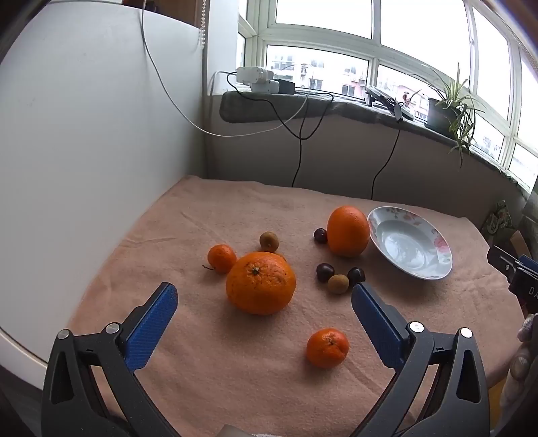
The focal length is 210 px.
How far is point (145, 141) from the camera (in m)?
0.300
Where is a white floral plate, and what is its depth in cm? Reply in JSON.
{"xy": [402, 235], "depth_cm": 32.4}
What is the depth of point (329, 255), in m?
0.294
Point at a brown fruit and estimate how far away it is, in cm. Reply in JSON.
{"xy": [339, 282], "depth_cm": 23.2}
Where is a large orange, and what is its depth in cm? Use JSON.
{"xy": [260, 282], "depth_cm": 19.2}
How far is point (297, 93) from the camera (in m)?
0.526
